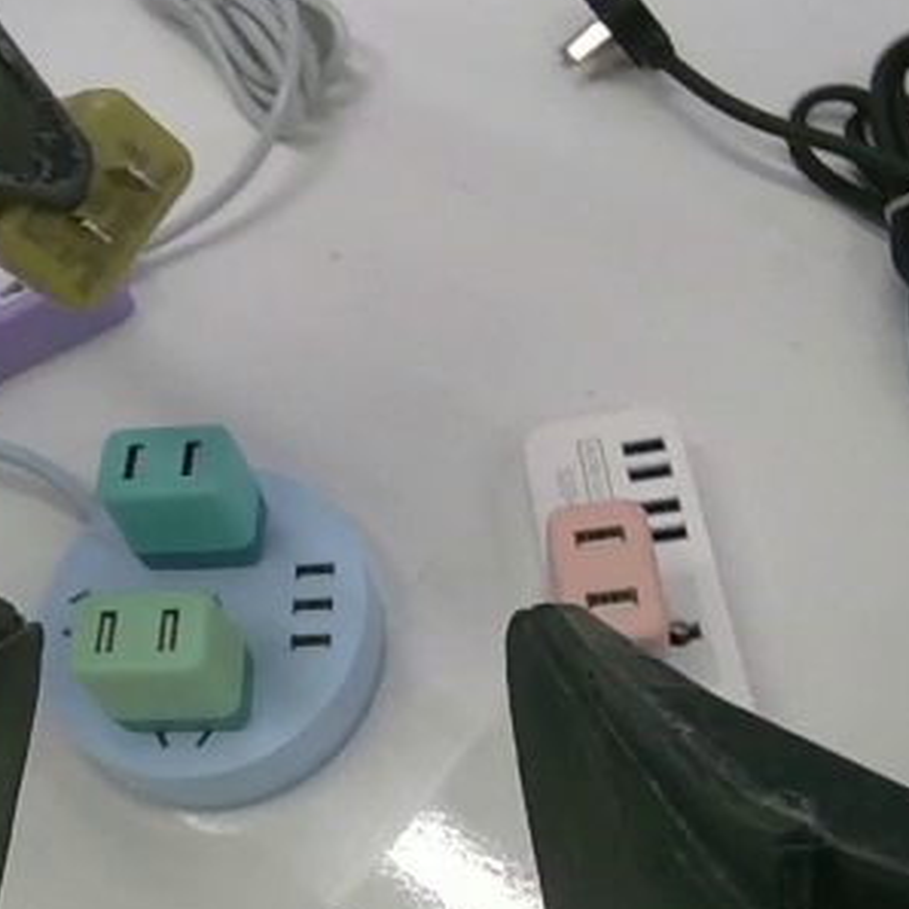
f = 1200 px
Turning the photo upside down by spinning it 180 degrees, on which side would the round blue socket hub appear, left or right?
right
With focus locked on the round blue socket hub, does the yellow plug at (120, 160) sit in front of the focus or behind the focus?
in front of the focus
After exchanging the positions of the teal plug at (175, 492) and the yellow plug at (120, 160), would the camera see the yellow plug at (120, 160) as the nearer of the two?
no
